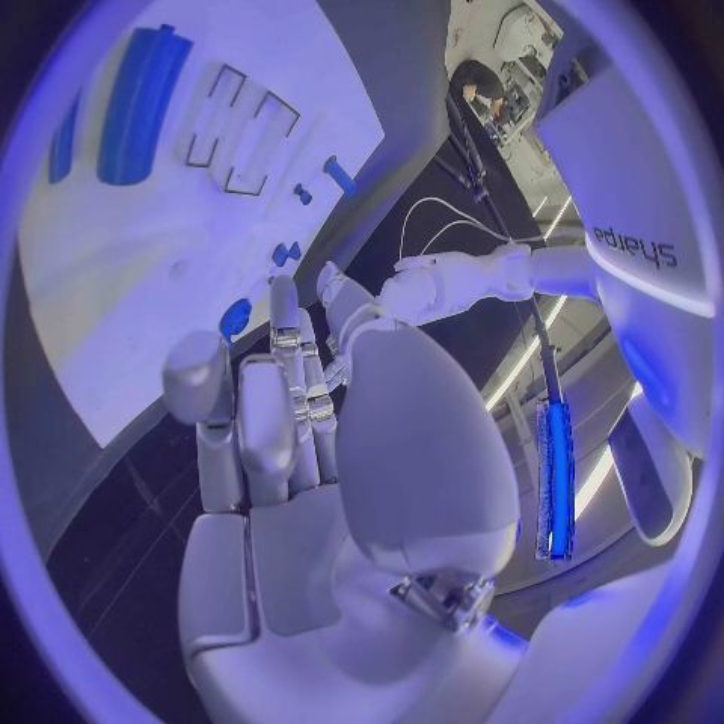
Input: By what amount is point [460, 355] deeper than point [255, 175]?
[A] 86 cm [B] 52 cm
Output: [A] 86 cm
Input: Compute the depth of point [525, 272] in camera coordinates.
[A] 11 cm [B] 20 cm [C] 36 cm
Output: [C] 36 cm
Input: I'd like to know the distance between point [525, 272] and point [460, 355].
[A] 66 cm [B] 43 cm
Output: [A] 66 cm
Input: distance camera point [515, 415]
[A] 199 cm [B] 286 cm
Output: [A] 199 cm
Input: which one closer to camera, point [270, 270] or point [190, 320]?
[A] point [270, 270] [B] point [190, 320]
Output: [B] point [190, 320]
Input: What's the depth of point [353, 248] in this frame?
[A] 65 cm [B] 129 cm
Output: [A] 65 cm
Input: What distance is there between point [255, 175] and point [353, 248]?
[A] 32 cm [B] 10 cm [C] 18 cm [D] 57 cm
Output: [D] 57 cm
